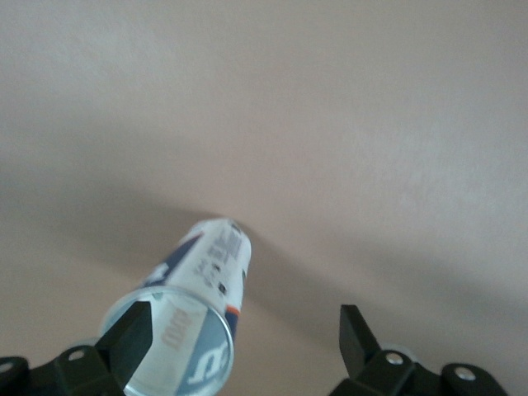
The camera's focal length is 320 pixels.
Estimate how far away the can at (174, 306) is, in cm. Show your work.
Actual span ≈ 6.7 cm
Opposite edges: (122, 297), (238, 317)
Span in pixels = √((238 - 122)² + (317 - 297)²) = 118 px
Depth = focal length · actual span / span in pixels = 320 · 6.7 / 118 = 18.2 cm
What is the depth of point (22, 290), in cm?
39.0
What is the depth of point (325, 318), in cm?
39.5
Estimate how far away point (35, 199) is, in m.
0.373
